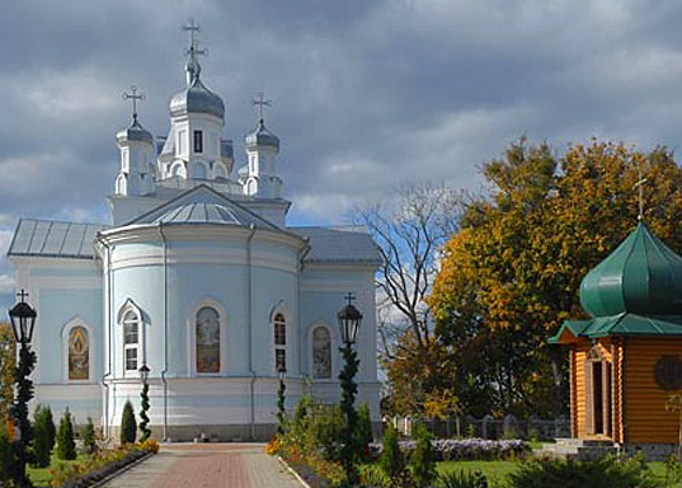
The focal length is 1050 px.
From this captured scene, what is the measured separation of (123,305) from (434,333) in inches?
460

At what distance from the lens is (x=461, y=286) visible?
38396 millimetres

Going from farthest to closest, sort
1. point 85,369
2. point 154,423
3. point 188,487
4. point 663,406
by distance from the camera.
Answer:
point 85,369, point 154,423, point 663,406, point 188,487

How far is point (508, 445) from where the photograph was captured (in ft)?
86.9

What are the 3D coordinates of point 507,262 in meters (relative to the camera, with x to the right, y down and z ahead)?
(5.63, 0.62, 35.66)

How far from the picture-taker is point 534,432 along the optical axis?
1321 inches

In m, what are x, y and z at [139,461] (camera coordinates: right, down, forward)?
(-4.96, 5.35, 26.01)

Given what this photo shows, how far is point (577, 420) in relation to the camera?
89.1 feet

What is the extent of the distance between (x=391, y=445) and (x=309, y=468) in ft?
7.69

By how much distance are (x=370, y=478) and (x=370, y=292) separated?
86.0 feet

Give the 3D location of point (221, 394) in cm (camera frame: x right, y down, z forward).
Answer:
(-401, 505, 3547)

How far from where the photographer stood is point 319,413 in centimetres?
2712

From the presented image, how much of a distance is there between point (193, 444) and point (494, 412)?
12157mm

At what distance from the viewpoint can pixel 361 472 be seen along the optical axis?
20.0 m

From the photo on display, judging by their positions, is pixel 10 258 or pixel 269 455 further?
pixel 10 258

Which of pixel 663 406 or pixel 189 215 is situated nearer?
pixel 663 406

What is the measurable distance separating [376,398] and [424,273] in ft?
23.0

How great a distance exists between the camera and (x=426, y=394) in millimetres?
39935

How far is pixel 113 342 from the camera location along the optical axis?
3682 cm

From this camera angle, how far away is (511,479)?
12.7 meters

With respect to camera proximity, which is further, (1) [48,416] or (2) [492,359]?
(2) [492,359]

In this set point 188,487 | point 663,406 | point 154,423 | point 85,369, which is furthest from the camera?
point 85,369

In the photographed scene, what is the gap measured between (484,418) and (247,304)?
9.05m
